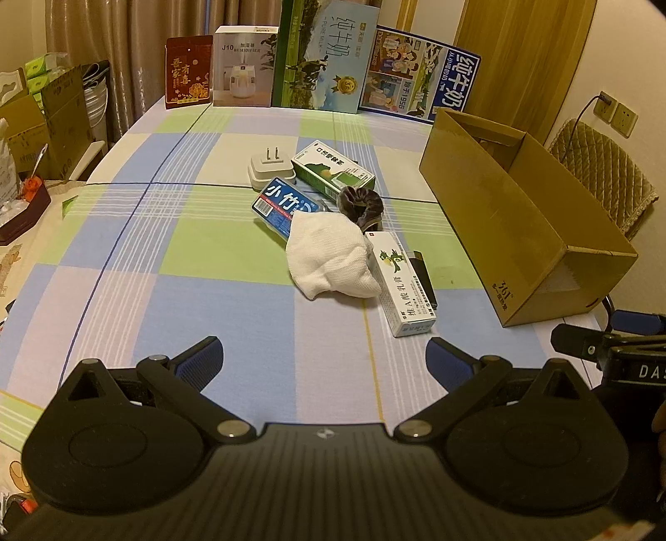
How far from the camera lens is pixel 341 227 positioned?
0.291 metres

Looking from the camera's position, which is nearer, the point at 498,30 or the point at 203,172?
the point at 203,172

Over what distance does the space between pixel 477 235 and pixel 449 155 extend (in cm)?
13.7

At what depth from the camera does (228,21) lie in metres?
1.060

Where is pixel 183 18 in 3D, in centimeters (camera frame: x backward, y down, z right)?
(-100.0, -115.2, -66.6)

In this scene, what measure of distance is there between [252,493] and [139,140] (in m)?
0.607

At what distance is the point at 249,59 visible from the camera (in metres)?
0.531

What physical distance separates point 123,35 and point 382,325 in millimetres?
1678

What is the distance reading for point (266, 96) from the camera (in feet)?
1.977

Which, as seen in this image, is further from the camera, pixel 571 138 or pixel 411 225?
pixel 571 138

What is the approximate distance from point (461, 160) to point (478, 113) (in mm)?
576

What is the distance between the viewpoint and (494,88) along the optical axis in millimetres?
717

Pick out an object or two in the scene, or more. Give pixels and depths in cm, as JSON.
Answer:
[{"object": "green carton", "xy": [333, 171], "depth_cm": 41.0}, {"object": "checked tablecloth", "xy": [187, 258], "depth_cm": 31.5}, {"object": "blue packet", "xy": [281, 206], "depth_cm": 33.6}, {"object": "red packet", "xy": [188, 77], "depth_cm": 53.8}, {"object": "black lighter", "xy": [423, 278], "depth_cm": 33.4}, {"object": "white ointment box", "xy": [400, 283], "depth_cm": 30.1}]

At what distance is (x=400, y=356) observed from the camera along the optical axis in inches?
10.79

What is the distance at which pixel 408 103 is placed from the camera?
0.674 m

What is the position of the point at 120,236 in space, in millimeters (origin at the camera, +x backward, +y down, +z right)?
(-319, -34, -249)

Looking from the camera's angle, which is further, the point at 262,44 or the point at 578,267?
the point at 262,44

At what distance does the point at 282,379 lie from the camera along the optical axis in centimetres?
24.3
